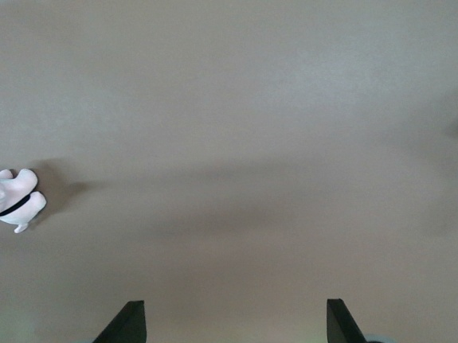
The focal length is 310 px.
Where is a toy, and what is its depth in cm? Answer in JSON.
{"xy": [20, 203], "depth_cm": 64.6}
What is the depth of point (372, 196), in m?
0.63
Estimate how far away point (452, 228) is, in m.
0.63
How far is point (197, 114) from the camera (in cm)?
62.3
